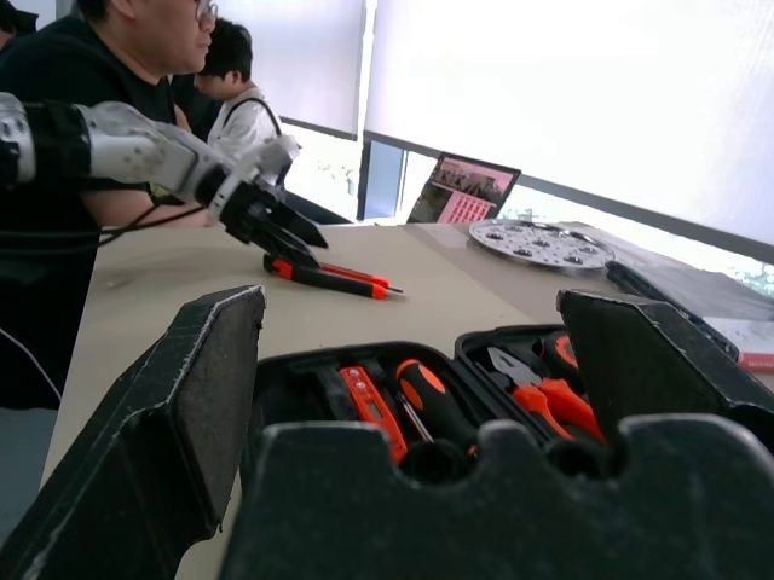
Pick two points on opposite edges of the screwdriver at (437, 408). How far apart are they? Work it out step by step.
Actual size ≈ 2.4 cm
Endpoints: (421, 420), (453, 398)
Size in pixels = √((453 - 421)² + (420 - 398)²) = 39 px
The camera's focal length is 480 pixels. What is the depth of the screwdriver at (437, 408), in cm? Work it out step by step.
Depth = focal length · actual size / size in pixels = 480 · 2.4 / 39 = 29.5 cm
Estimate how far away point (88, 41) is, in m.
0.793
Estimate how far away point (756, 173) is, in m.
0.707
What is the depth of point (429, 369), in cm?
33.7
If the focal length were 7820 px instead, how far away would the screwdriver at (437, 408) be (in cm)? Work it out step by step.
Depth = focal length · actual size / size in pixels = 7820 · 2.4 / 39 = 481.2 cm
